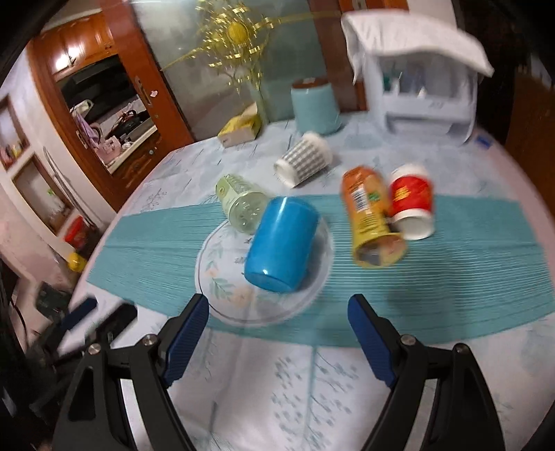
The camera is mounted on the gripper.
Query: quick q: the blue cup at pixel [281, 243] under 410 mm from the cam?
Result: yep
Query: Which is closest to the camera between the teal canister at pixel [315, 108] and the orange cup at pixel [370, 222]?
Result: The closer one is the orange cup.
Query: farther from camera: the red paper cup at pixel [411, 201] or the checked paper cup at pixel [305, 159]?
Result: It's the checked paper cup.
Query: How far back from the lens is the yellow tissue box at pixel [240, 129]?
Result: It's roughly 511 mm from the lens.
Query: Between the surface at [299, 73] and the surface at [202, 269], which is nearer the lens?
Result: The surface at [202, 269] is in front.
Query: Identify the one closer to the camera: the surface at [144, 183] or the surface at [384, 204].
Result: The nearer one is the surface at [384, 204].
